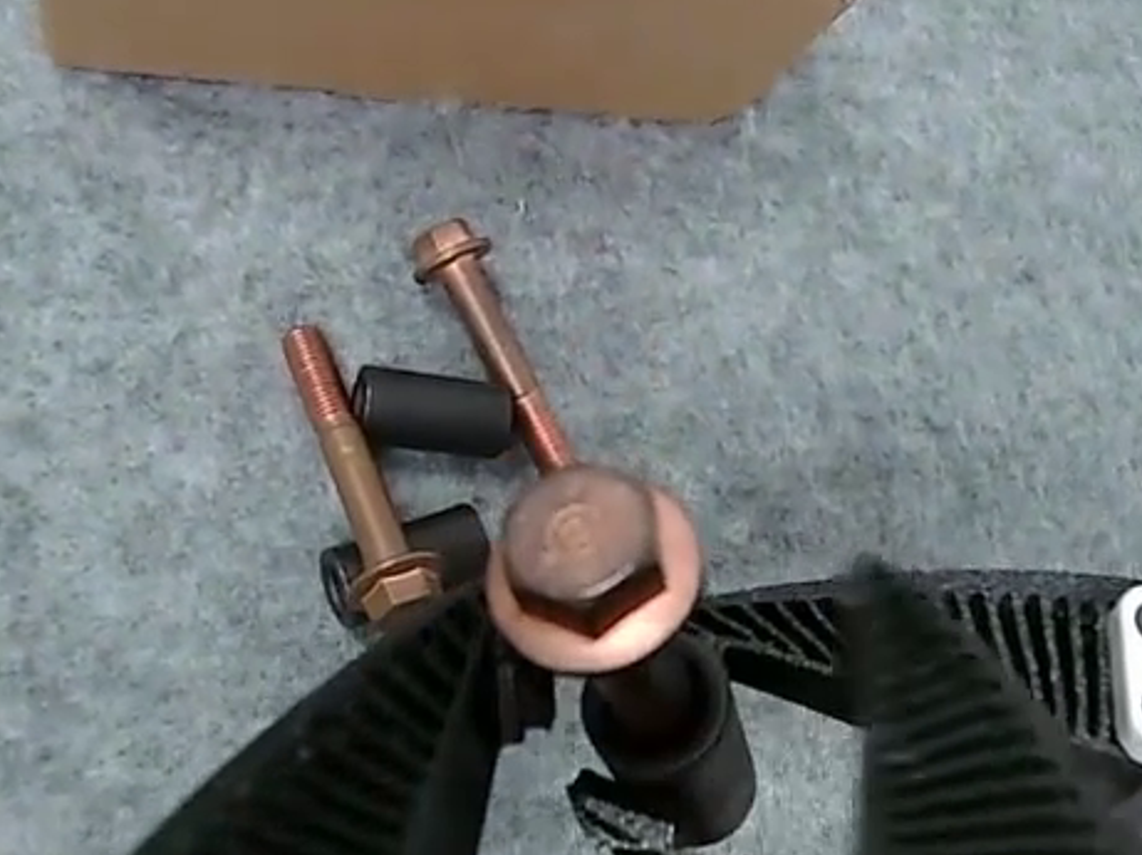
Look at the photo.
gripper aperture needed for the black sleeve @ (432, 412)? No need to be exact.

0.02 m

How far away from the viewer does the long bolt @ (494, 348) sit? No need to be exact.

0.26 m

how big is the black sleeve @ (432, 412) lengthwise
No need to be exact.

0.04 m

